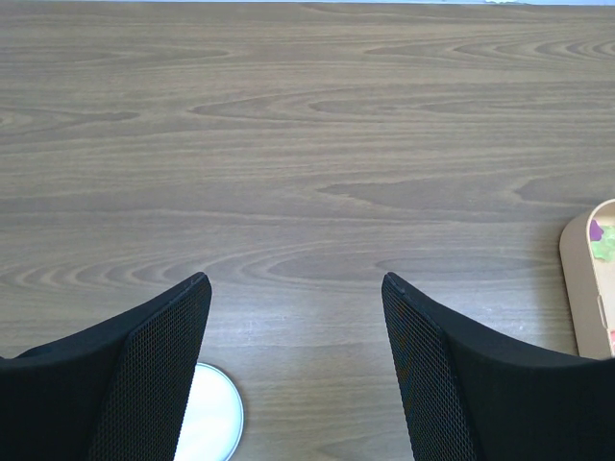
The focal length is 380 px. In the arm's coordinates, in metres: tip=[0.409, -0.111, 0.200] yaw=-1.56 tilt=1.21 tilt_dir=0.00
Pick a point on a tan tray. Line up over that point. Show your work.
Tan tray: pixel (590, 276)
Going straight down, the gripper lands at: (296, 328)
Offset right in the picture ~ 0.239 m
Offset up in the picture ~ 0.036 m
Picture right, in the arm's axes = (cos(yaw), sin(yaw)) = (cos(-1.56), sin(-1.56)) = (0.011, -1.000)
Picture up, in the arm's axes = (-sin(yaw), cos(yaw)) = (1.000, 0.011)
Move = offset right * picture right + offset up * picture up = 0.239 * (0.011, -1.000) + 0.036 * (1.000, 0.011) = (0.039, -0.239) m
Goal = tip + move = (0.409, -0.111) + (0.039, -0.239) = (0.448, -0.350) m
Length of the move = sqrt(0.039**2 + (-0.239)**2) = 0.242 m
Lined up before the move (within 0.02 m)? 0.242 >= 0.02, so no
